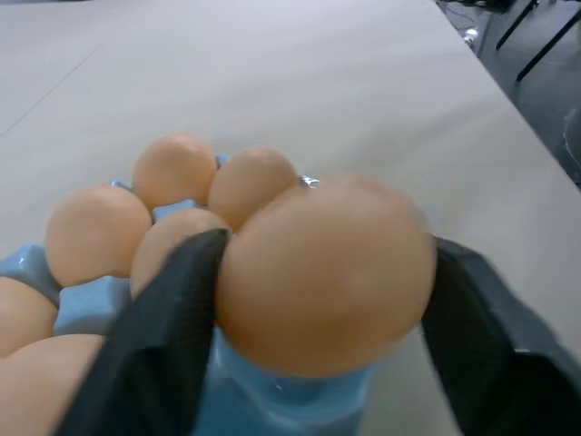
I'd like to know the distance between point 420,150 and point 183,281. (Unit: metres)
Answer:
Close to 0.197 metres.
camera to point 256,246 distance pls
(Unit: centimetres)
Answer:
Its depth is about 7.8 centimetres.
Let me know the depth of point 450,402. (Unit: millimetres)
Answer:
Depth: 77 millimetres.
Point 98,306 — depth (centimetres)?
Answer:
Point 98,306 sits about 11.3 centimetres away.
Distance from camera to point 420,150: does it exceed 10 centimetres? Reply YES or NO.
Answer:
YES.
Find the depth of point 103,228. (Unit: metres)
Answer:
Its depth is about 0.124 metres.
